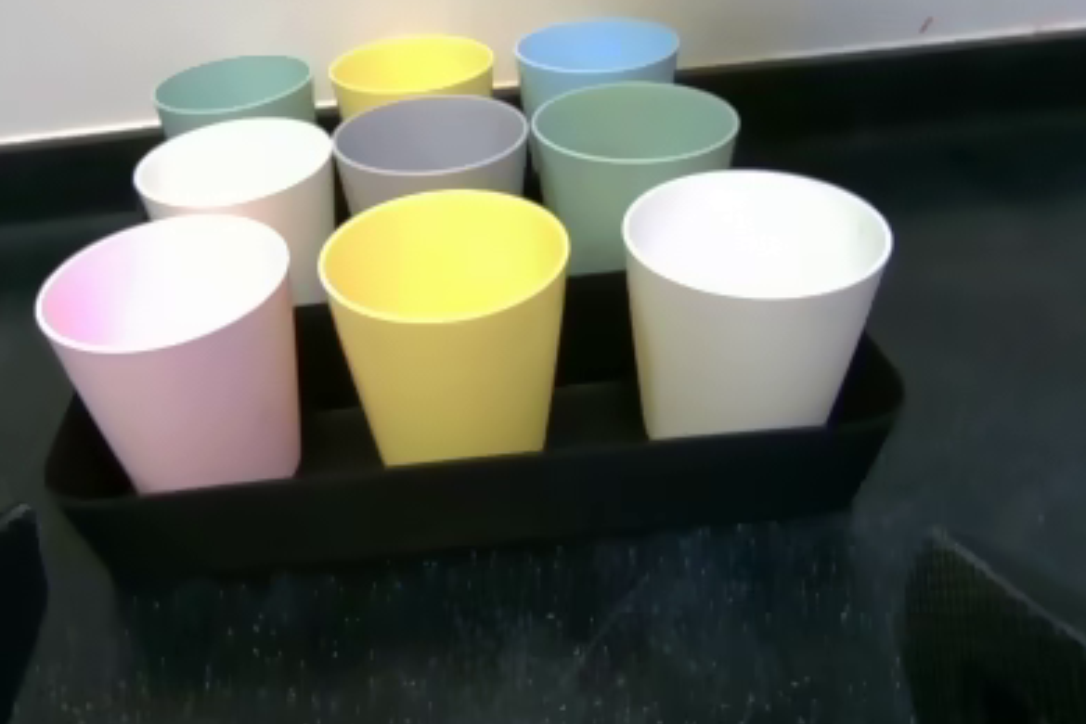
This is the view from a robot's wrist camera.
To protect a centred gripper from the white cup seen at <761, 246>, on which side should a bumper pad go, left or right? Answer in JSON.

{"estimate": "right"}

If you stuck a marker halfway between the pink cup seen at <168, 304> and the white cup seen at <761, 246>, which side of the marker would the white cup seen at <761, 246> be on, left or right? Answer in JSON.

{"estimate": "right"}

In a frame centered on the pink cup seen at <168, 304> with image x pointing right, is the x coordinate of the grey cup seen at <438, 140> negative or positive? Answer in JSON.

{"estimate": "positive"}

